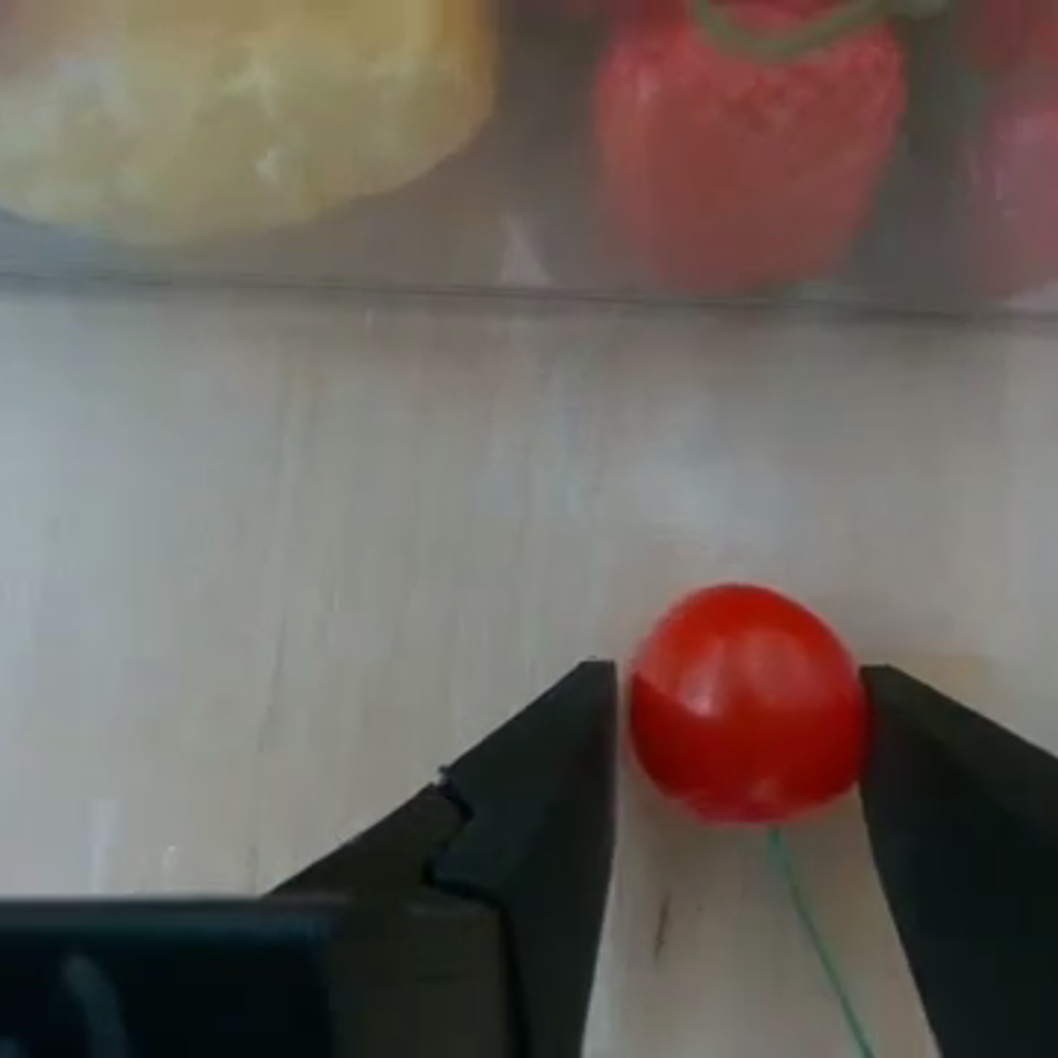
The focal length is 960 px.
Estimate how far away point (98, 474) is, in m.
0.108
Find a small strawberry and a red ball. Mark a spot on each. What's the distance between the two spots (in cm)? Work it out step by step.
Small strawberry: pixel (745, 142), depth ≈ 8.6 cm
Red ball: pixel (750, 721), depth ≈ 9.3 cm
Gap across the image ≈ 5.4 cm
Depth gap = 9.3 - 8.6 = 0.7 cm
Distance = sqrt(gap across the image^2 + depth gap^2) = sqrt(5.4^2 + 0.7^2) = 5.4 cm
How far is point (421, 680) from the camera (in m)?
0.111
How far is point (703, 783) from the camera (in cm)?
9.5
